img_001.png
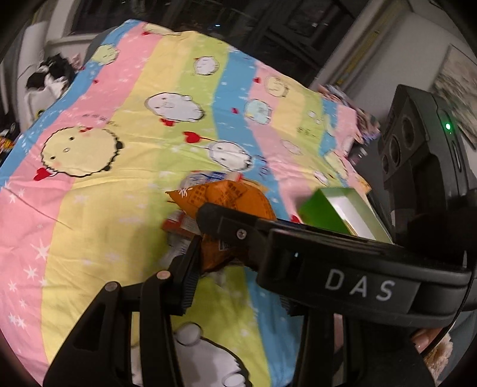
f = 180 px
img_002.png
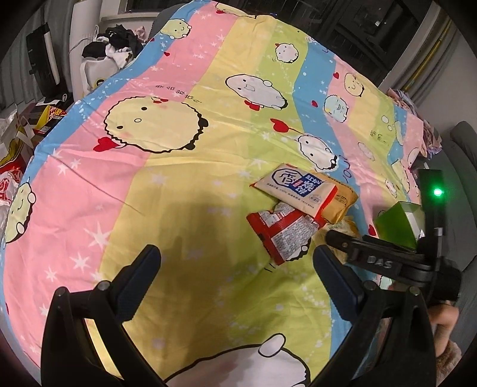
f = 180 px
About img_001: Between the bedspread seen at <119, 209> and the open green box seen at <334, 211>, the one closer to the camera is the bedspread.
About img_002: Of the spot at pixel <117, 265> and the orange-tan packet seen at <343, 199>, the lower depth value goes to the spot at pixel <117, 265>.
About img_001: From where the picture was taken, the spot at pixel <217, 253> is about 0.099 m away.
